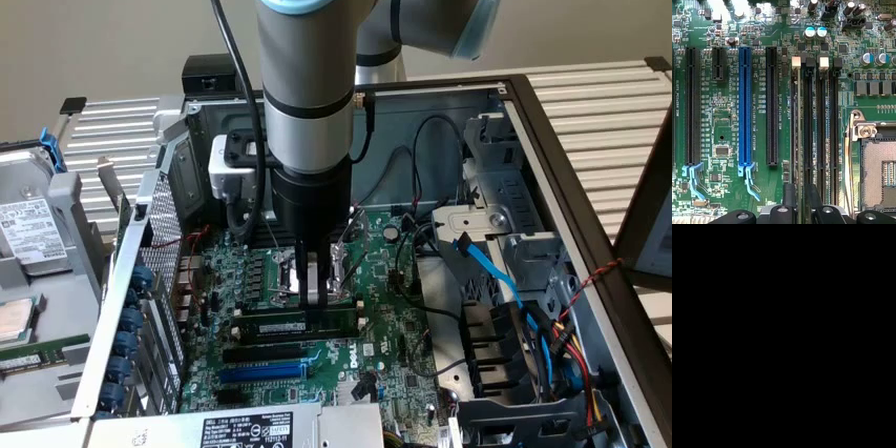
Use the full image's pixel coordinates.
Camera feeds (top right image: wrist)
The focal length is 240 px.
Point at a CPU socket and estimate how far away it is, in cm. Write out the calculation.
Location: (892, 171)
Edges: (891, 211), (892, 138)
Size in pixels = √((892 - 891)² + (211 - 138)²) = 73 px
Physical size ≈ 5.8 cm
Depth = focal length · physical size / size in pixels = 240 · 5.8 / 73 = 19.1 cm
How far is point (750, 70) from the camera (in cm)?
18.3
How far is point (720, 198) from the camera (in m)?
0.188
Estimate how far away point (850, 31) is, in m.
0.195
